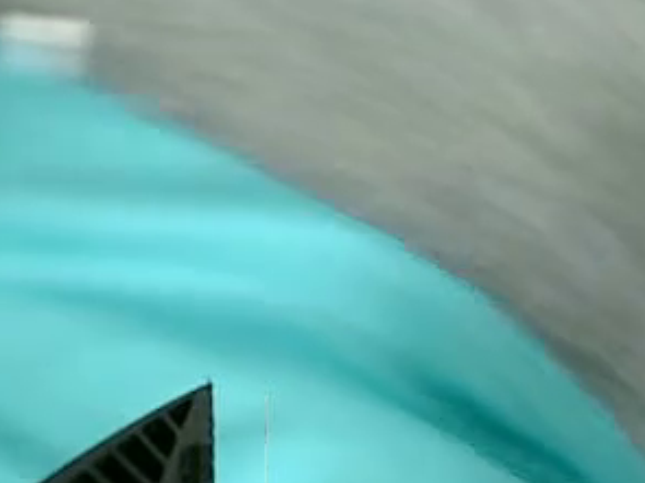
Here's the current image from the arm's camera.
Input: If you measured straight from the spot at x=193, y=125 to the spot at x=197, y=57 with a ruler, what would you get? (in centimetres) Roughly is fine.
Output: 2cm.
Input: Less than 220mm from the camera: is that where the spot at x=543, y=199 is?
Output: No.
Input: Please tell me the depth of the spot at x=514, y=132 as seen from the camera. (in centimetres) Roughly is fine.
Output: 29cm.
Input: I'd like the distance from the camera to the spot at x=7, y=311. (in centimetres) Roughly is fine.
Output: 25cm.
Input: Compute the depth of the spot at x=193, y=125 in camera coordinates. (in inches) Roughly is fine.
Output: 11in.
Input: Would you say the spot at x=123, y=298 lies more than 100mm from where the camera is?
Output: Yes.
